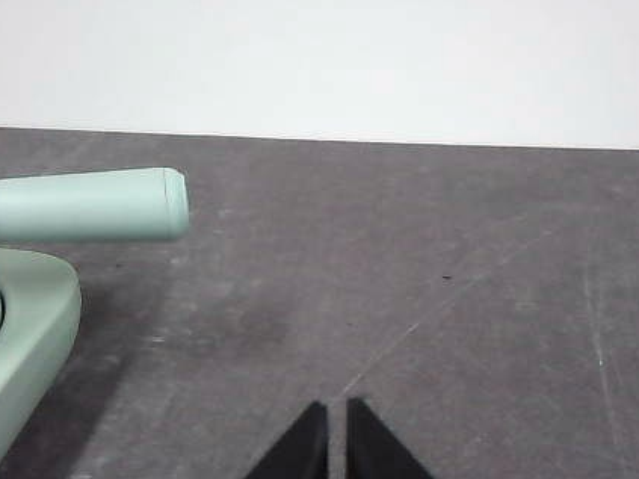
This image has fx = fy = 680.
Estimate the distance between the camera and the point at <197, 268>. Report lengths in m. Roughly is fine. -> About 0.47 meters.
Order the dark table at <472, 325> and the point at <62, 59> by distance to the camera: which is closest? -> Should be the dark table at <472, 325>.
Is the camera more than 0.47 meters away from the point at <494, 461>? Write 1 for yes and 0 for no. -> 0
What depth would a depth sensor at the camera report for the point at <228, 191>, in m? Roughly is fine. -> It's 0.60 meters away.
